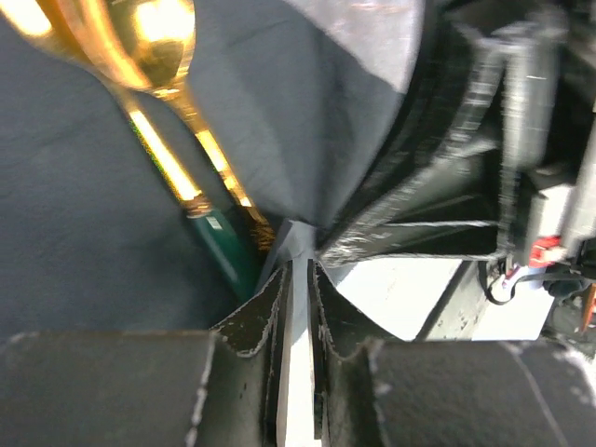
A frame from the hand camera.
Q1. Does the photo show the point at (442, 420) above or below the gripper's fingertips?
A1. below

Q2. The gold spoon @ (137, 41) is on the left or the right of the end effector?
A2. left

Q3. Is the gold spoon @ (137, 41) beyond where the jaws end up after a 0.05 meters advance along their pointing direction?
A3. no

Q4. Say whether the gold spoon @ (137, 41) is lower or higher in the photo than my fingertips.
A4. higher

